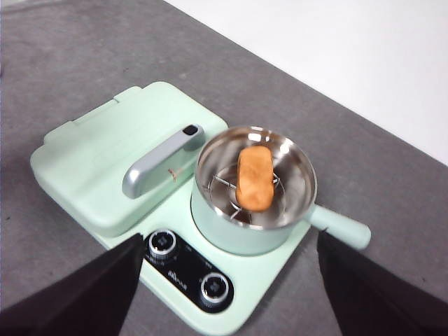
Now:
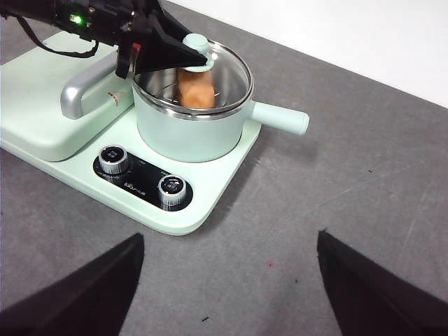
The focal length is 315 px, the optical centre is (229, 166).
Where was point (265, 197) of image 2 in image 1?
[307, 296]
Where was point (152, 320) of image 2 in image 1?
out of view
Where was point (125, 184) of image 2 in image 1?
[169, 273]
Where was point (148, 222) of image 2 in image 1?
[185, 320]
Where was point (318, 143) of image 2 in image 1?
[371, 237]
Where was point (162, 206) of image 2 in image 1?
[201, 305]
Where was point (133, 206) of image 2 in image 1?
[173, 301]
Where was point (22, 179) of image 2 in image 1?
[74, 238]
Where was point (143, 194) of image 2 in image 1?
[185, 288]
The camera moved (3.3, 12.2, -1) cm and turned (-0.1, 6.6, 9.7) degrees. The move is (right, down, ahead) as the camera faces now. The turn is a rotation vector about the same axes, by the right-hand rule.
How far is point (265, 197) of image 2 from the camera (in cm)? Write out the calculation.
Match in image 1: (307, 296)
Lens distortion: small
Corrected for the turn = (307, 296) rotated by (0.1, -6.6, -9.7) degrees = (290, 281)
Shift in y = 281 − 197 = 84 px
Pixels from centre = 281 − 166 = 115 px
Depth = (focal length × move down − pixels from centre × move ahead) / shift = (315 × 12.2 − 115 × (-1)) / 84 = (3843 − (-115)) / 84 = 3958 / 84 = 47.1 cm
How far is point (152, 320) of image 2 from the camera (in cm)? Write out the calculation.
Match in image 1: out of view, so can't triangulate
Estimated depth ≈ 34.9 cm
